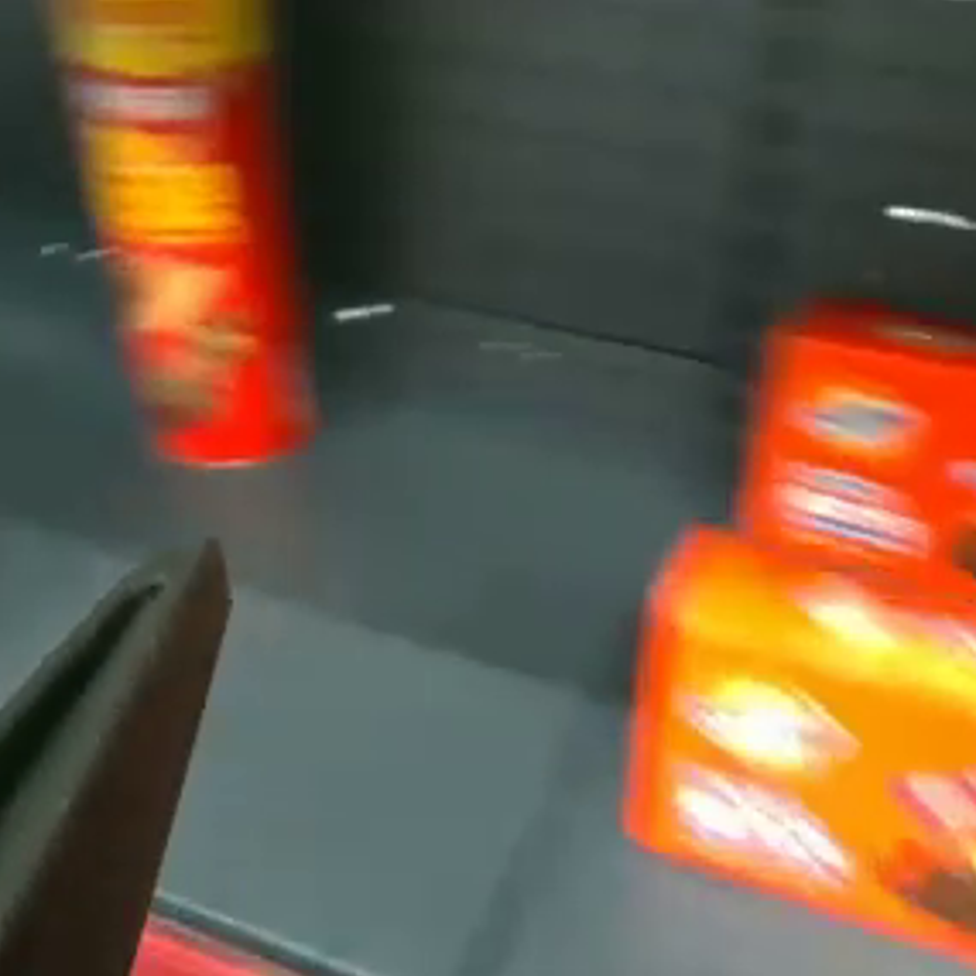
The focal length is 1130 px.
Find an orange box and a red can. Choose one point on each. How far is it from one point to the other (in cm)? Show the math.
Orange box: pixel (967, 457), depth: about 43.9 cm
Red can: pixel (166, 53), depth: about 38.5 cm
Difference across the image: about 32.3 cm
Depth difference = 43.9 - 38.5 = 5.4 cm
Straight-line distance = sqrt(difference across the image^2 + depth difference^2) = sqrt(32.3^2 + 5.4^2) = 32.7 cm
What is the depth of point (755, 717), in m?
0.316
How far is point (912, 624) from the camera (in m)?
0.296
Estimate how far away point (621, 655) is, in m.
0.428
